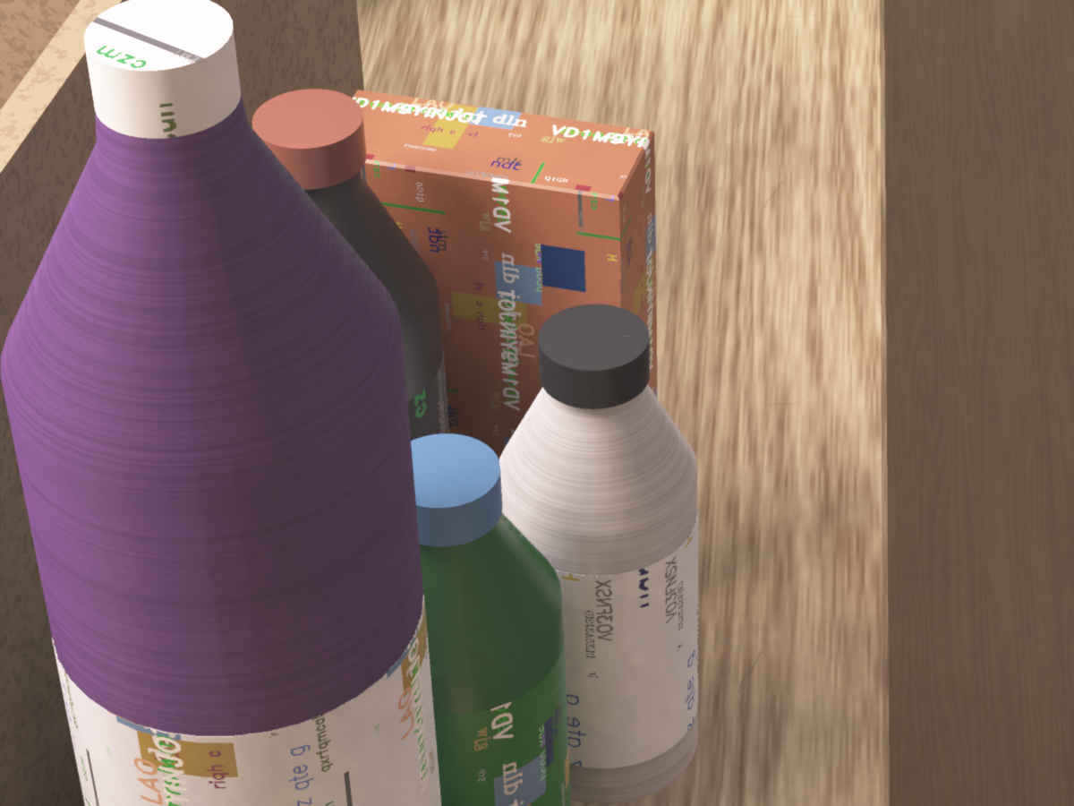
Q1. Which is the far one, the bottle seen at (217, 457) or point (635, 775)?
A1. point (635, 775)

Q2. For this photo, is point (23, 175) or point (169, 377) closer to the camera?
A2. point (169, 377)

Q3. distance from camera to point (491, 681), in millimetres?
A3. 714 mm

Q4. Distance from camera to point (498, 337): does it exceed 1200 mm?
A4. nope

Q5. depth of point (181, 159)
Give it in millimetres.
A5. 556 mm

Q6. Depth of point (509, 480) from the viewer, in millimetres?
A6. 758 mm

